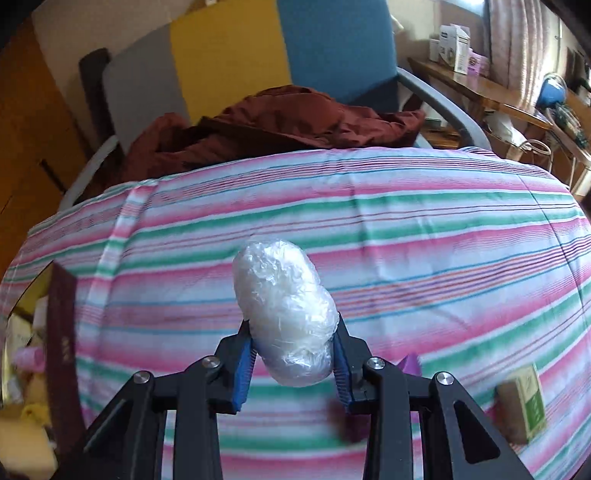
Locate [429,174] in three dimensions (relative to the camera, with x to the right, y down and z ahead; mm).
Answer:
(181, -91, 276)

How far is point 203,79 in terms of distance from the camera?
63.5 centimetres

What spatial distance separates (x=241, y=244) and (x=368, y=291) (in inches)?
5.30

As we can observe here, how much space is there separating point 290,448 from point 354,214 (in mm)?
230

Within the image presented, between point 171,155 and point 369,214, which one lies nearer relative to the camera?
point 369,214

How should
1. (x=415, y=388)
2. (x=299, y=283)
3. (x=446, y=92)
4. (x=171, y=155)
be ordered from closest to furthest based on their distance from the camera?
(x=415, y=388) → (x=299, y=283) → (x=171, y=155) → (x=446, y=92)

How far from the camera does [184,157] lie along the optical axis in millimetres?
400

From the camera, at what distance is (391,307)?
0.611 ft

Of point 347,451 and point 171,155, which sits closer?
point 347,451

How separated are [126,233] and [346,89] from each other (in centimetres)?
75.9

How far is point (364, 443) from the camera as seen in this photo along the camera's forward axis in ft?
0.40

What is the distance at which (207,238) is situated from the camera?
0.25 m

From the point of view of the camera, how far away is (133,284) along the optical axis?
0.747 feet

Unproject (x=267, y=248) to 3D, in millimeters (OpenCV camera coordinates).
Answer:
(-13, 4, 108)

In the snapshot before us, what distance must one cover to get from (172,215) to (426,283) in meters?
0.31

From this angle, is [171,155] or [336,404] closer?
[336,404]

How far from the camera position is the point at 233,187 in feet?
0.99

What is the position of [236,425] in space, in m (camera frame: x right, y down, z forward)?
(-0.046, 0.144, 0.139)

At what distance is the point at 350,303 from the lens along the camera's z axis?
194mm

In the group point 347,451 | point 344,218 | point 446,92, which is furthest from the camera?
point 446,92

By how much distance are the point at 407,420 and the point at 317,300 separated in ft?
0.20

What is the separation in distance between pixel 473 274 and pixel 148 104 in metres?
1.05

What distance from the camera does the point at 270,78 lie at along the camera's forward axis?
652 mm
